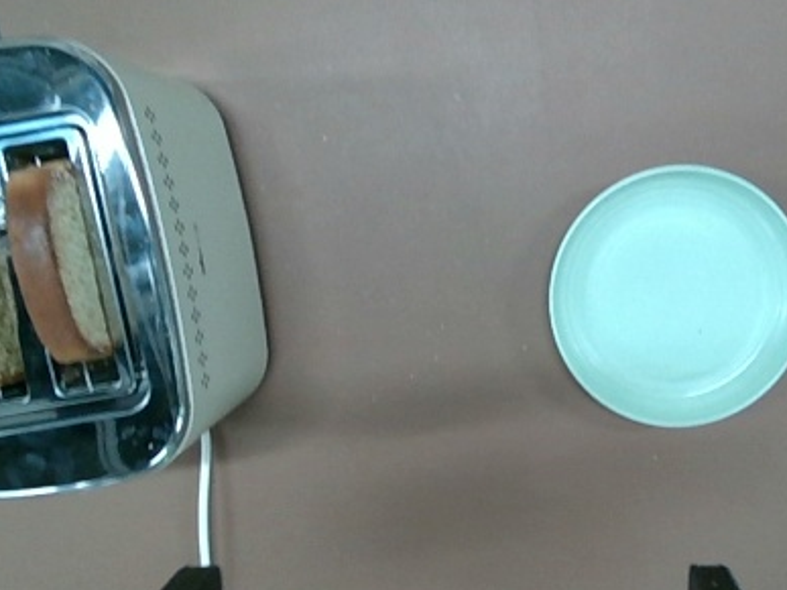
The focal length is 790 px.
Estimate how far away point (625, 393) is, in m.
0.617
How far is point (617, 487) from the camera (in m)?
0.637
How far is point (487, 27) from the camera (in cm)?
59.5
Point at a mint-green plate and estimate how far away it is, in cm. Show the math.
Pixel: (680, 273)
Opposite edges: (586, 389), (773, 202)
Apparent span = √((773 − 586)² + (389 − 202)²) = 264 px
Real span ≈ 20.1 cm
Depth = focal length × real span ÷ apparent span = 790 × 20.1 ÷ 264 = 60.1 cm
